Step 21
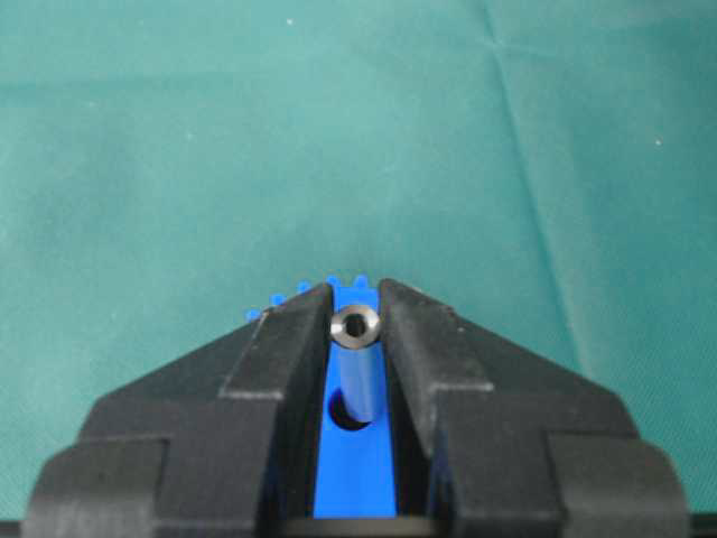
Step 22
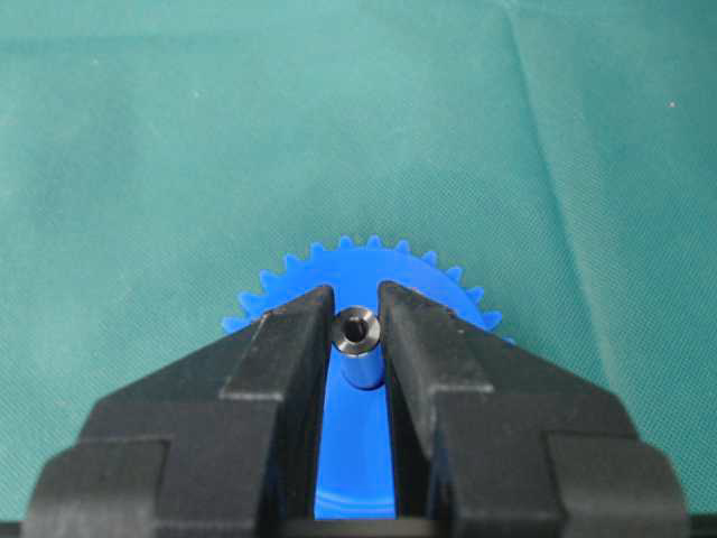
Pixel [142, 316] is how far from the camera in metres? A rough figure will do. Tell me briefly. Around 0.21m.
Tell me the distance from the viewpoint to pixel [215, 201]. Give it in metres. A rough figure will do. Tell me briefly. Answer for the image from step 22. Pixel [215, 201] sits about 0.22m away.
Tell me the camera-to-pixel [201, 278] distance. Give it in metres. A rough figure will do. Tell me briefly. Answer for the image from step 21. About 0.22m.
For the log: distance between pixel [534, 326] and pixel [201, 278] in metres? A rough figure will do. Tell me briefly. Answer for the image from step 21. Looks like 0.10m.
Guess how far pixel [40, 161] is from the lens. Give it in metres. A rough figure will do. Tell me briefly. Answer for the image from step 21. I'd estimate 0.23m.
